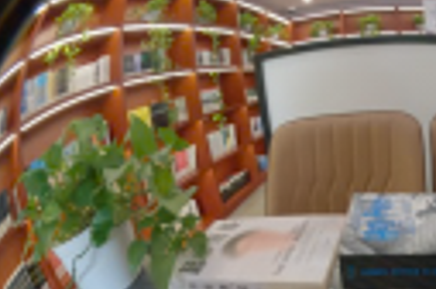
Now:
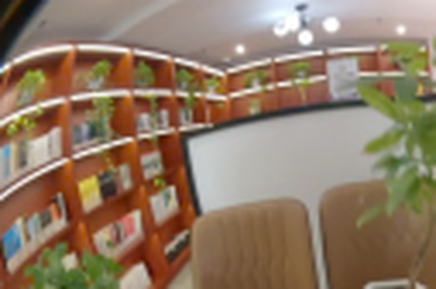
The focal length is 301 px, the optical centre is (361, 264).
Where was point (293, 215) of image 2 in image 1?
[404, 129]
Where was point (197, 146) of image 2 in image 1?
[272, 68]
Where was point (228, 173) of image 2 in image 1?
[307, 98]
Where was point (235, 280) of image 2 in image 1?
[320, 201]
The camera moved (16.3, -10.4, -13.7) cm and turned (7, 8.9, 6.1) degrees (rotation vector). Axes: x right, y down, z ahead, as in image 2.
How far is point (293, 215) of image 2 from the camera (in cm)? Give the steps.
Match in image 1: (404, 129)
Lens distortion: too large to triangulate
Estimated depth ≈ 85.7 cm
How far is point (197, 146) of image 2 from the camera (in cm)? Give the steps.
Match in image 1: (272, 68)
Lens distortion: too large to triangulate
Estimated depth ≈ 123.5 cm
